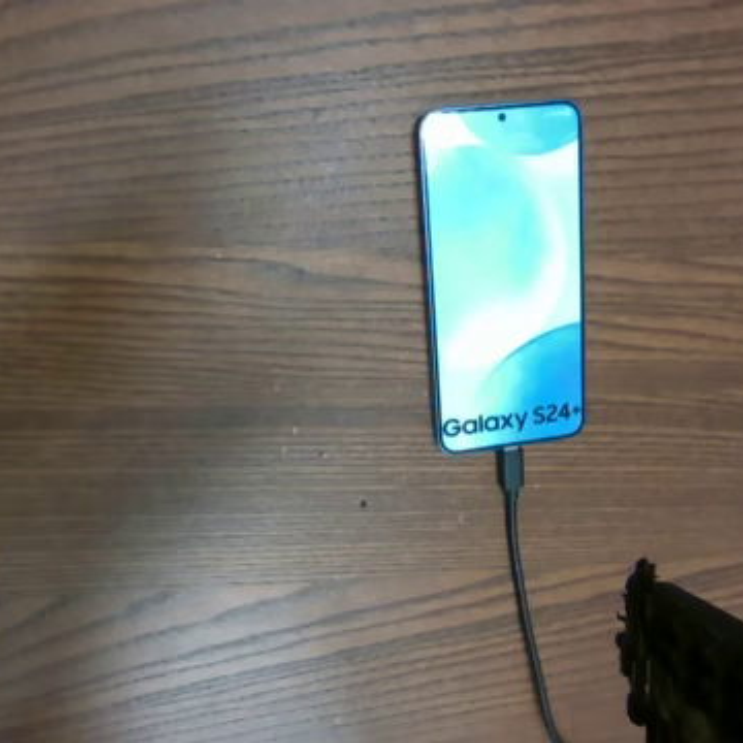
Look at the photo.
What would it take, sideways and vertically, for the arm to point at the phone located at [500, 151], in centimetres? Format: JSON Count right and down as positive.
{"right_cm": 8.4, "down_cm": -3.0}

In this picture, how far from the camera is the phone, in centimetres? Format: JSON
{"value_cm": 29.6}

